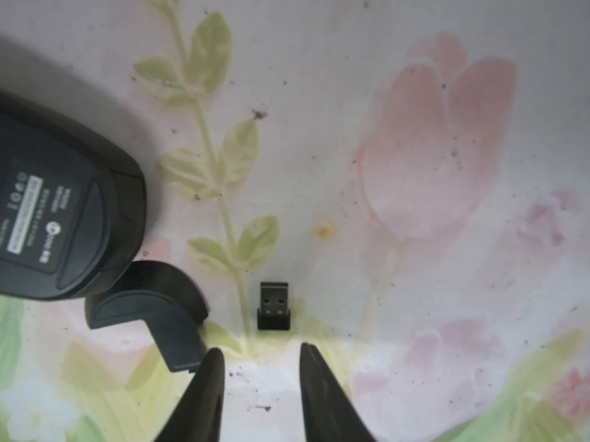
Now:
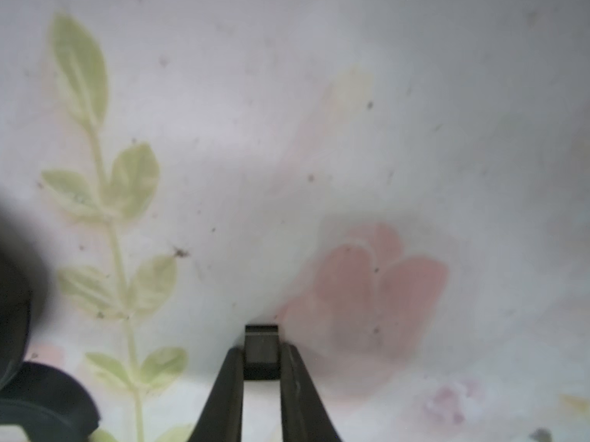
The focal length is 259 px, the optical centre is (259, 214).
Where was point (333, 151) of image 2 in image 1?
out of view
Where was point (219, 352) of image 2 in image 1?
[306, 212]
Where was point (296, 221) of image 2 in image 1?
[359, 53]
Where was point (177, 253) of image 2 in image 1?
[256, 116]
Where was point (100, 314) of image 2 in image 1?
[196, 197]
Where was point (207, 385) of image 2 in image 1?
[299, 251]
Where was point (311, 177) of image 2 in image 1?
[366, 3]
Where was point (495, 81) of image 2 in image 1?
out of view
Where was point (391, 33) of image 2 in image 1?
out of view
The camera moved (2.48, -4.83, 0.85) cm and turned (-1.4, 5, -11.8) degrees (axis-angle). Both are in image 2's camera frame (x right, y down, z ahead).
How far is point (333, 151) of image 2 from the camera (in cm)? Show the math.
In image 1: out of view, so can't triangulate
Depth by eye ≈ 7.6 cm
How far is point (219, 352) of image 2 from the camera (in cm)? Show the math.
In image 1: (306, 212)
Lens distortion: small, but non-square pixels can throw off triangulation
Depth by eye ≈ 9.7 cm
